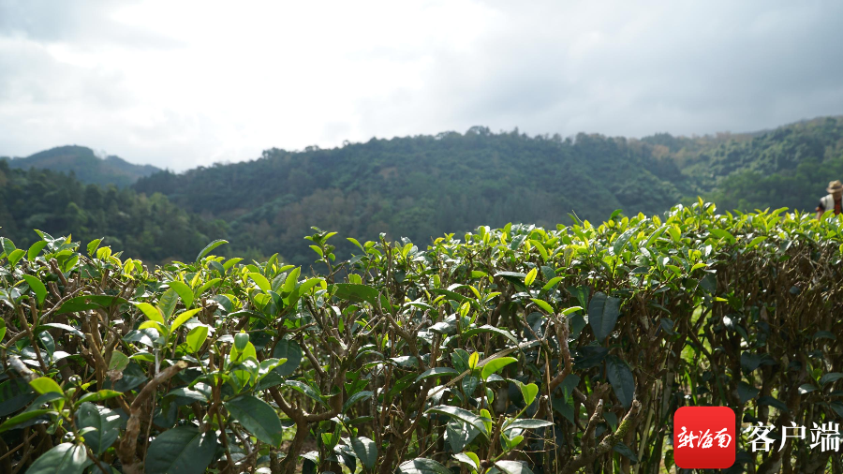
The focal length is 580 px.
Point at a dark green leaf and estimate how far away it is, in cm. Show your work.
Location: (257, 418)
Edges: (233, 399), (281, 438)
Span in the image = sqrt((281 - 233)^2 + (438 - 399)^2) = 62 px
Real span: about 7.0 cm
Depth = focal length * real span / span in the image = 580 * 7.0 / 62 = 65.5 cm
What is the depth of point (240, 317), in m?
0.90
